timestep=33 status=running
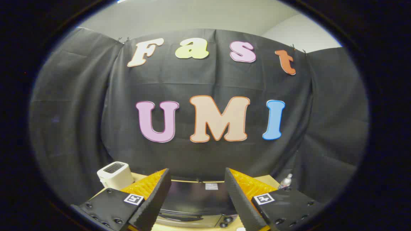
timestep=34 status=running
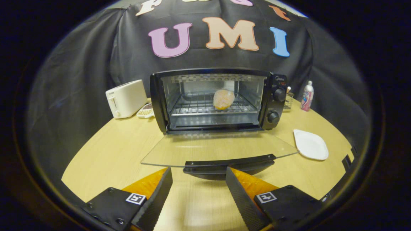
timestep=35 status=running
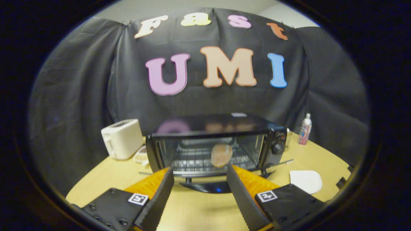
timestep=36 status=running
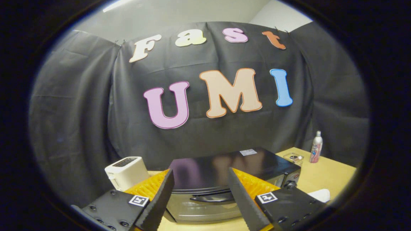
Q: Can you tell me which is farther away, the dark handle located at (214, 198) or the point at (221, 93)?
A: The point at (221, 93).
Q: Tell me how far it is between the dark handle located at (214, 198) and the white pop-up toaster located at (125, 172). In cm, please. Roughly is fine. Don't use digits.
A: Forty centimetres.
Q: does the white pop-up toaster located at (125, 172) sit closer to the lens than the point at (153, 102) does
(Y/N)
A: Y.
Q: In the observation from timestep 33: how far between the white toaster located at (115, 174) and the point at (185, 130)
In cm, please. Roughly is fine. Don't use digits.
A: Fifty-one centimetres.
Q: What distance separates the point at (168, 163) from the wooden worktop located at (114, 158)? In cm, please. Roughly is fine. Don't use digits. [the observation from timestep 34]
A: Nineteen centimetres.
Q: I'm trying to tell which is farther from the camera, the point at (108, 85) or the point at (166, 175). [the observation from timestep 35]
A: The point at (108, 85).
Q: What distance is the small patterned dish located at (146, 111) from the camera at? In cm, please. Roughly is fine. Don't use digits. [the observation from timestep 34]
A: Forty-nine centimetres.
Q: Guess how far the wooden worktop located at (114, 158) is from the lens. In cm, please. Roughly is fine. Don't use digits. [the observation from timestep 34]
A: Twenty-four centimetres.
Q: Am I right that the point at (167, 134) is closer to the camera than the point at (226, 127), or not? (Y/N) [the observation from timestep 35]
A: Y.
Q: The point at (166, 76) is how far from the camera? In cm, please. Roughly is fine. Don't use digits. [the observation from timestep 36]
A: Sixty-eight centimetres.
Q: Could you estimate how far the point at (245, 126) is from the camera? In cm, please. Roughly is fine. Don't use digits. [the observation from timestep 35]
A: Twenty-seven centimetres.
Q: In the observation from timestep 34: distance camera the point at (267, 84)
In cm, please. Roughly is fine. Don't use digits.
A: Twenty-six centimetres.
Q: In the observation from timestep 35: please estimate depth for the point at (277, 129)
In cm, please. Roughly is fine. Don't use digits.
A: Twenty-five centimetres.
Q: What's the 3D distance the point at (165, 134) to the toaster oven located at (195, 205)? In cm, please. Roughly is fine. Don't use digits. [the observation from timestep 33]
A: Fifty centimetres.
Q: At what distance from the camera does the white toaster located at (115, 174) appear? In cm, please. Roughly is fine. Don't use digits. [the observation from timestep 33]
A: Thirty-eight centimetres.
